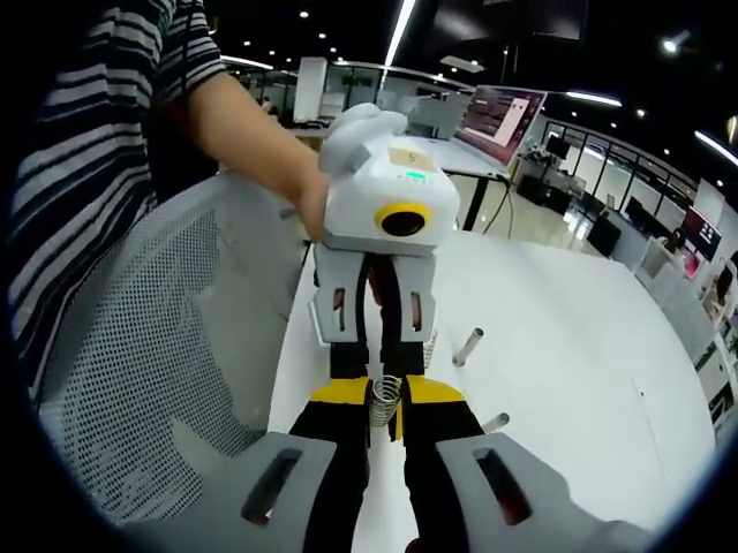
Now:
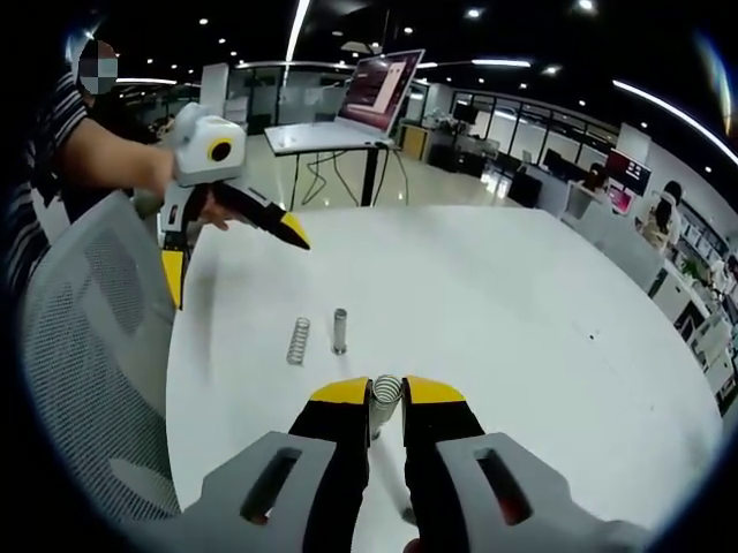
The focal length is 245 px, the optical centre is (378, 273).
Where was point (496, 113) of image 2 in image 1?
[586, 150]
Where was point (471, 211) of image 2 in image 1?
[563, 255]
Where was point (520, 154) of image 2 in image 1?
[604, 198]
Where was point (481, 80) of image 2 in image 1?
[574, 113]
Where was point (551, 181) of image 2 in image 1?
[630, 231]
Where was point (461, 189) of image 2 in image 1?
[544, 224]
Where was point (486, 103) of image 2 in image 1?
[576, 138]
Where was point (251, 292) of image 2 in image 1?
hidden
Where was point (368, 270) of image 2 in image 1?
[482, 295]
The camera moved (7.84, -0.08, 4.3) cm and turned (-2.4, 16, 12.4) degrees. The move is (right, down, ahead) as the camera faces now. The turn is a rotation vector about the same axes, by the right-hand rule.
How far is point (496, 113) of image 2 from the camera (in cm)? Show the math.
Same point in image 1: (586, 150)
Lens distortion: too large to triangulate
Depth ≈ 414.9 cm
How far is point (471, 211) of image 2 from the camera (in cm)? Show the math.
Same point in image 1: (563, 255)
Lens distortion: too large to triangulate
Depth ≈ 65.5 cm
